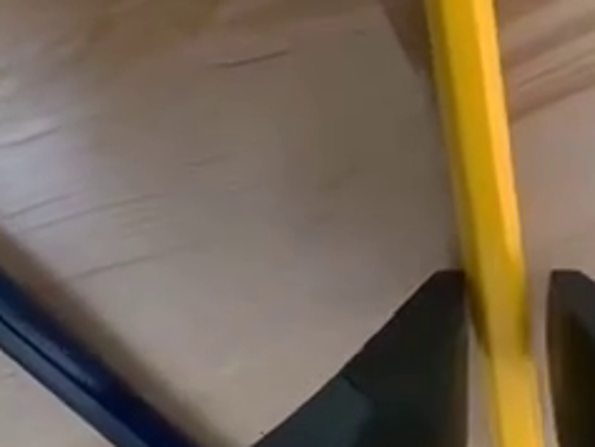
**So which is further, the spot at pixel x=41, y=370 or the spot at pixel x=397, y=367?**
the spot at pixel x=41, y=370

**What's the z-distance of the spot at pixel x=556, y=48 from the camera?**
approx. 9.4 cm

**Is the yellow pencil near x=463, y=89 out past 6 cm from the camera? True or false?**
true

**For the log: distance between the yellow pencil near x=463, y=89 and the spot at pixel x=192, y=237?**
approx. 4.2 cm

